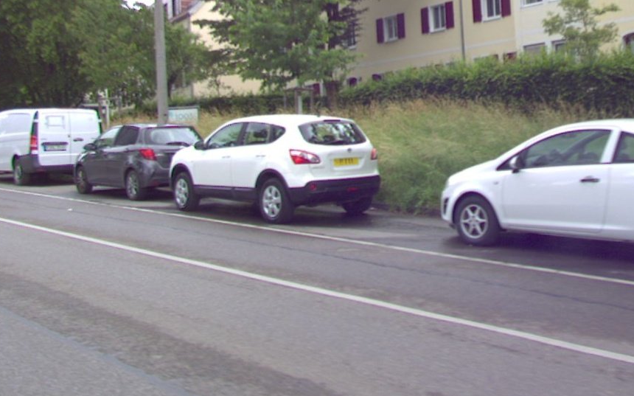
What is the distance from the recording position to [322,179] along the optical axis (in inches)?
424

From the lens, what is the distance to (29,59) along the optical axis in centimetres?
3487

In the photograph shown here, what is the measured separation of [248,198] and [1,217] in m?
4.86

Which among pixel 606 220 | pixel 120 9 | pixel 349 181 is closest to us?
pixel 606 220

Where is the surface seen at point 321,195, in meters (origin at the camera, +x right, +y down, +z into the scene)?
(0.10, -0.03, 10.77)

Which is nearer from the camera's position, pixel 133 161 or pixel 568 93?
pixel 133 161

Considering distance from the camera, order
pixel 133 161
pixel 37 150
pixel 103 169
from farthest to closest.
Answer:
pixel 37 150 > pixel 103 169 > pixel 133 161

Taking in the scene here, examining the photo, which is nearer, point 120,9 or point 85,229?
point 85,229

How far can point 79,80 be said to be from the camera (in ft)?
119

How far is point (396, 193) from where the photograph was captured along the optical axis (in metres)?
12.4

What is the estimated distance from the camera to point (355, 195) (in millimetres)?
11111

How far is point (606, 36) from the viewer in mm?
22274

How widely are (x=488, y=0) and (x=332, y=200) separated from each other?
24.4 metres

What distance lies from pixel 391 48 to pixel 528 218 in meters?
30.8

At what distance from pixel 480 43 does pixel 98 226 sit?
946 inches

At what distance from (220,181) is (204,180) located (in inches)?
17.7

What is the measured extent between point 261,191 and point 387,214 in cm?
216

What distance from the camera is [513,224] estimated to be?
8142 mm

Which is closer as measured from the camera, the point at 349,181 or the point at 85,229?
the point at 349,181

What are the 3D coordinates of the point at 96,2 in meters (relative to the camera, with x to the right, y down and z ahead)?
(-9.26, -8.17, 32.72)

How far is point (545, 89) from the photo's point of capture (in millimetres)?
21234

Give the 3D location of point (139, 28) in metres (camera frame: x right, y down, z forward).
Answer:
(-7.85, -7.46, 34.25)

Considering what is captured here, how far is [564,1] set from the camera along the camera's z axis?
2264 cm
